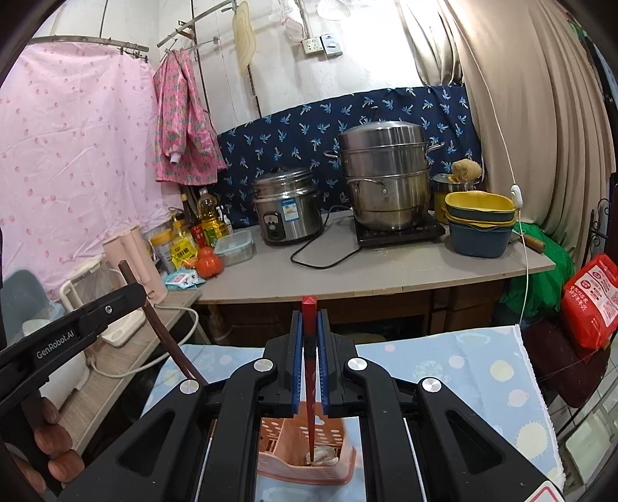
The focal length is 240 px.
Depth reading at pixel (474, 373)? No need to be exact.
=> Depth: 293 mm.
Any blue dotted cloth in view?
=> Yes.
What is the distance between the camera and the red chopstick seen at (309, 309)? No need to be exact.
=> Approximately 110 mm.
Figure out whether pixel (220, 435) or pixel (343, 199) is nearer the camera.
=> Pixel (220, 435) sits closer.
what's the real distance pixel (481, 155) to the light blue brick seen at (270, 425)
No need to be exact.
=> I can't see the light blue brick here.
